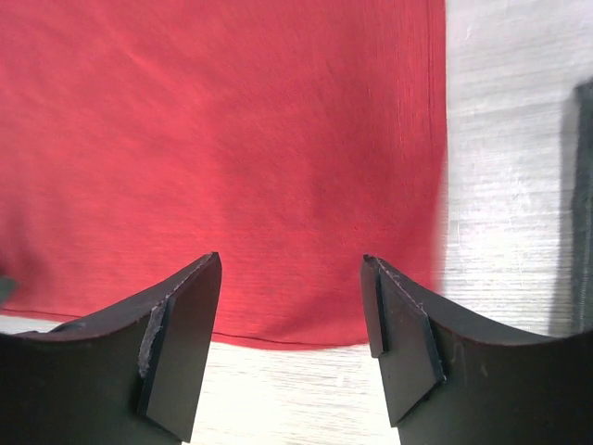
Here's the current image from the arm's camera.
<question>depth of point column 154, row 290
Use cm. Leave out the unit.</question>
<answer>10.1</answer>
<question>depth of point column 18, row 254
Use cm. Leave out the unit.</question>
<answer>37.0</answer>
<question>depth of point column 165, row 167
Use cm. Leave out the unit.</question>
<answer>29.1</answer>
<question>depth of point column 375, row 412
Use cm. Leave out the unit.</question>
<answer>27.4</answer>
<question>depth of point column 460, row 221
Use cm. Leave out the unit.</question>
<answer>22.8</answer>
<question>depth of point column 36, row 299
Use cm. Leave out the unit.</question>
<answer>37.5</answer>
